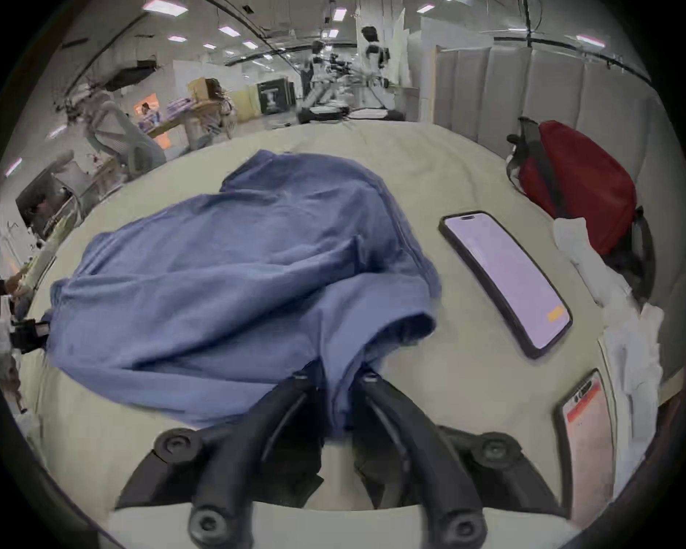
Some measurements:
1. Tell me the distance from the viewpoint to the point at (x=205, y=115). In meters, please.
Maybe 1.151 meters.
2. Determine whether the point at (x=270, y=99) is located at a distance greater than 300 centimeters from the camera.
yes
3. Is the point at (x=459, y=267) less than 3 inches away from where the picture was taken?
no
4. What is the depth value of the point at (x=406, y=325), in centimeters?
The depth is 11.3 centimeters.
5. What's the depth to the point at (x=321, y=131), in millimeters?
About 536 millimeters.
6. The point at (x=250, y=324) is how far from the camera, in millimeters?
About 121 millimeters from the camera.
